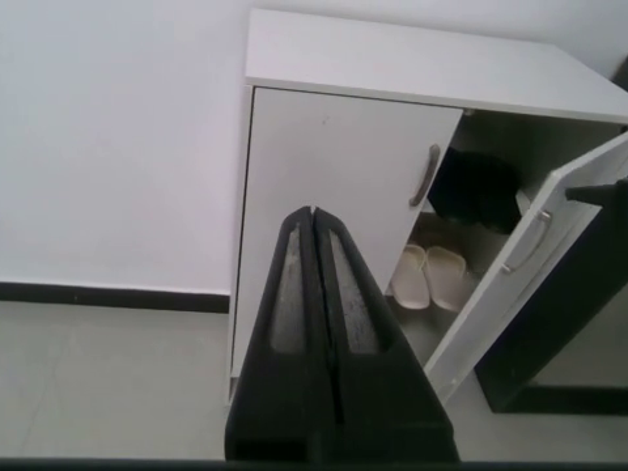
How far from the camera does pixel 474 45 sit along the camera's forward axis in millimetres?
637

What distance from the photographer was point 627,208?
385 mm

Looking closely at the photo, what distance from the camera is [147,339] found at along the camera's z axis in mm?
998

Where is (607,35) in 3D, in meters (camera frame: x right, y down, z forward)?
(0.468, -0.320, 0.729)

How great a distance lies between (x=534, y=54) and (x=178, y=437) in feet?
3.058

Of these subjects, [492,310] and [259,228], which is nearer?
[259,228]

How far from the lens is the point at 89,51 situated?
0.642 m

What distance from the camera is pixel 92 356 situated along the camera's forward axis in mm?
944

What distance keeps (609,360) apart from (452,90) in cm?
75.2

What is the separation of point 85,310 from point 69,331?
0.212 ft

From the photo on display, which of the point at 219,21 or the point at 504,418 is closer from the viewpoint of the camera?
the point at 219,21

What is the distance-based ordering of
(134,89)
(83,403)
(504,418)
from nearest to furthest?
(134,89)
(83,403)
(504,418)

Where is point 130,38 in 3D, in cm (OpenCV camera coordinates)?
(-28.2, -30.2, 63.7)

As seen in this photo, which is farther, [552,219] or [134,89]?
[134,89]

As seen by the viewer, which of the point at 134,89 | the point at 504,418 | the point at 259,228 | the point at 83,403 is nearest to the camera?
the point at 259,228

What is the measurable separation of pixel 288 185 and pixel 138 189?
441 mm

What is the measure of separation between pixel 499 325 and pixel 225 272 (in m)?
0.585

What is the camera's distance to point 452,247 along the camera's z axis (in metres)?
0.913

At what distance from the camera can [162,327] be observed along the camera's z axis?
1029 millimetres

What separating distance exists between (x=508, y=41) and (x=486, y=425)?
32.23 inches

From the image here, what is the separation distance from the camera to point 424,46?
59.1 cm

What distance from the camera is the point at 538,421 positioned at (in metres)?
1.055

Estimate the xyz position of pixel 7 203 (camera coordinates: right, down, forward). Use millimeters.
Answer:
(-620, -65, 814)
